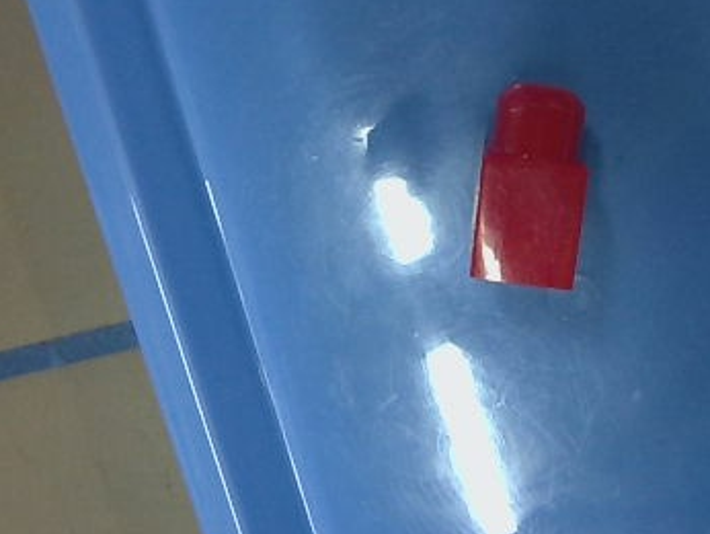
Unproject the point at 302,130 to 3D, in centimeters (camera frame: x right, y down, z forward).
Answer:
(-1.6, -4.4, 30.5)

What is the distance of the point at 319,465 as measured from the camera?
33.4cm

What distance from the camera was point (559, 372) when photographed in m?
0.315

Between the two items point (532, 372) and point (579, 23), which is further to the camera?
point (532, 372)

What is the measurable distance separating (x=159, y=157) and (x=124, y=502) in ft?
0.416

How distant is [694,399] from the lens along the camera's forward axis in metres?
0.312

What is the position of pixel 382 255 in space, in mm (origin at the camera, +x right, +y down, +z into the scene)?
(9, -4, 312)

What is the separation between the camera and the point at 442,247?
1.015 feet

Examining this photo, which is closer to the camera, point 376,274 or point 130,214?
point 130,214

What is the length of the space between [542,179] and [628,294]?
0.061 meters

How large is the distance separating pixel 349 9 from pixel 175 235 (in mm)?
88

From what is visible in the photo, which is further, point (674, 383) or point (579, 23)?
point (674, 383)

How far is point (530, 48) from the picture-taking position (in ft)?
0.951

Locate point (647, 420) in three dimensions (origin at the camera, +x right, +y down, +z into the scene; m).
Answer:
(0.099, 0.052, 0.315)

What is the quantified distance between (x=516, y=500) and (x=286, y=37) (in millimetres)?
173

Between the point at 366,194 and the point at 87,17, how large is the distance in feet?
0.319

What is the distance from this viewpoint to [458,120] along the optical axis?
298mm

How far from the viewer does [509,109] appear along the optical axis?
27.6 cm

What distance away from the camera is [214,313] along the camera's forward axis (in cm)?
31.1

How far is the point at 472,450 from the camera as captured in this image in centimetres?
32.6

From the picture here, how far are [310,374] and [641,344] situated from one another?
11.1 cm
